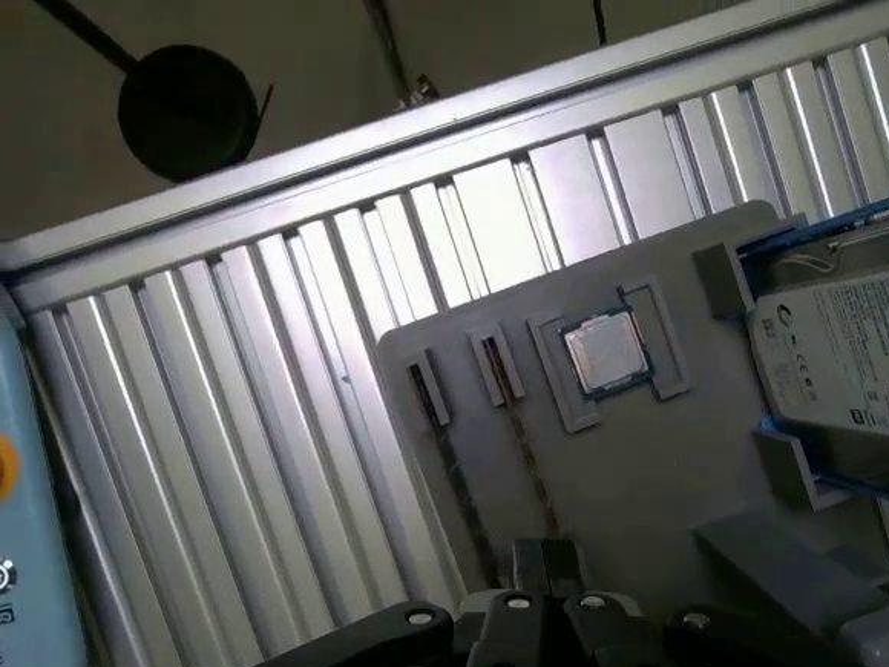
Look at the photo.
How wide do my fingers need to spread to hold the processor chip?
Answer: 1.3 inches
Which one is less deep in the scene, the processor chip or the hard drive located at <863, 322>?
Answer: the hard drive
